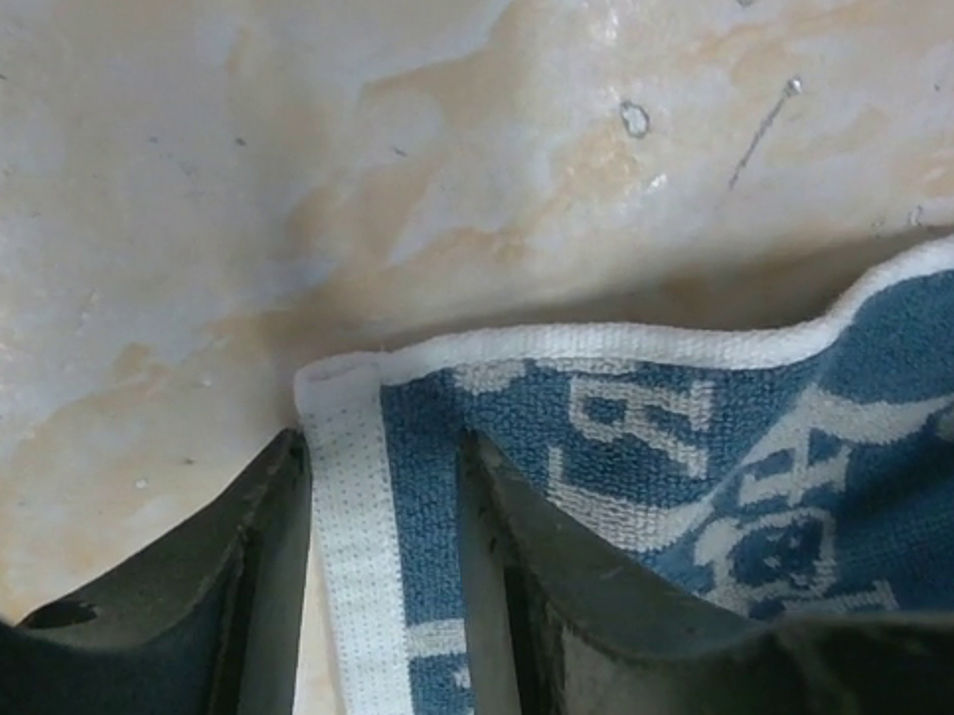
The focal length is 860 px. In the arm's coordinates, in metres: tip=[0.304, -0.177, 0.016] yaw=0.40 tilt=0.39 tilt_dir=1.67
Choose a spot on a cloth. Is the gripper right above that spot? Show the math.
Cloth: at (929, 451)
Going straight down, the gripper lands at: (379, 442)
Offset right in the picture ≈ 0.112 m
Offset up in the picture ≈ -0.013 m
Picture right, in the arm's axes = (cos(yaw), sin(yaw)) = (cos(0.40), sin(0.40)) = (0.921, 0.389)
Picture up, in the arm's axes = (-sin(yaw), cos(yaw)) = (-0.389, 0.921)
Move = offset right × picture right + offset up × picture up = 0.112 × (0.921, 0.389) + (-0.013) × (-0.389, 0.921) = (0.108, 0.032) m
New position = tip + move = (0.304, -0.177) + (0.108, 0.032) = (0.412, -0.145) m
Length of the move = √(0.108² + 0.032²) = 0.113 m
Lined up (within 0.02 m)? 0.113 ≥ 0.02, so no
